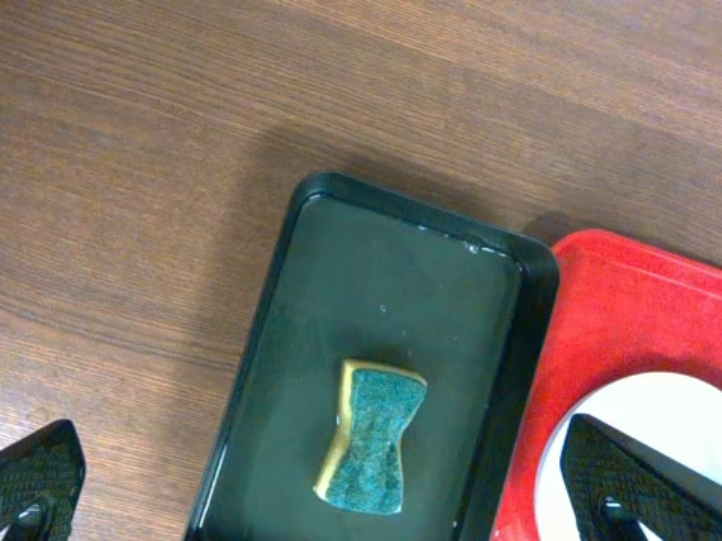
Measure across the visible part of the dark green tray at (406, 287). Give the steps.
Physical size ≈ 18.9 cm
Edges: (246, 351), (515, 437)
Size in the image = √((515 - 246)² + (437 - 351)²) = 282 px
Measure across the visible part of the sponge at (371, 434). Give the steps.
Physical size ≈ 9.4 cm
Edges: (355, 511), (386, 366)
Size in the image = √((386 - 355)² + (511 - 366)²) = 148 px
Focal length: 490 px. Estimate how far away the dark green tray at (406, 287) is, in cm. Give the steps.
Depth = focal length × physical size / size in the image = 490 × 18.9 / 282 = 32.8 cm
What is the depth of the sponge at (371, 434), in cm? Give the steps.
Depth = focal length × physical size / size in the image = 490 × 9.4 / 148 = 31.1 cm
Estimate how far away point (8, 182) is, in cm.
32.7
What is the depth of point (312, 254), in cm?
34.4
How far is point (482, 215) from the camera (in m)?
0.367
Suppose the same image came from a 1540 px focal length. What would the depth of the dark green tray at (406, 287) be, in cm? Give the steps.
Depth = focal length × physical size / size in the image = 1540 × 18.9 / 282 = 103.2 cm
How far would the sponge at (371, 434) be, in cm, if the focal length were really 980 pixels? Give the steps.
Depth = focal length × physical size / size in the image = 980 × 9.4 / 148 = 62.2 cm
